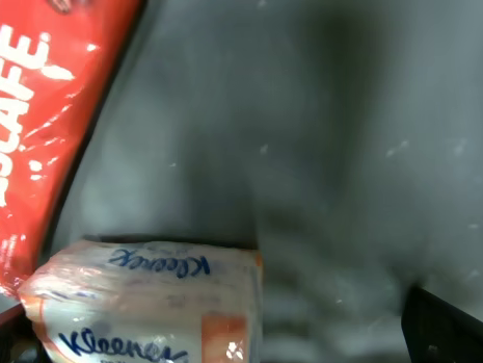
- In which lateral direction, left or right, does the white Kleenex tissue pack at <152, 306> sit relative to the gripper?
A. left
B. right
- A
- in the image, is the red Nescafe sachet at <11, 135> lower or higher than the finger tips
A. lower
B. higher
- B
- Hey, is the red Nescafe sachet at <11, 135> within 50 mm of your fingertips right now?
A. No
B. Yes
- A
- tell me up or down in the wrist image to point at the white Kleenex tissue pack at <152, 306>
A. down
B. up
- B
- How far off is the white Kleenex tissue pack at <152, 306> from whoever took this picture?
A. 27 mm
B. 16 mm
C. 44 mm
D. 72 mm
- D
